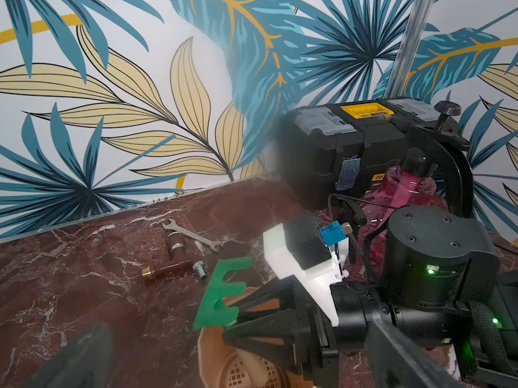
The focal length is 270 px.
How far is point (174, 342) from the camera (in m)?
0.421
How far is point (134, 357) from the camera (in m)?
0.403
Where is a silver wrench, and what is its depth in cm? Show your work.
Position in the image: (218, 244)
Endpoints: (163, 221), (221, 247)
Span in pixels = √((221 − 163)² + (247 − 221)²) = 64 px
Physical span ≈ 14.6 cm
Depth = focal length × physical span / span in pixels = 270 × 14.6 / 64 = 61.6 cm
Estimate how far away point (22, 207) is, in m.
0.576
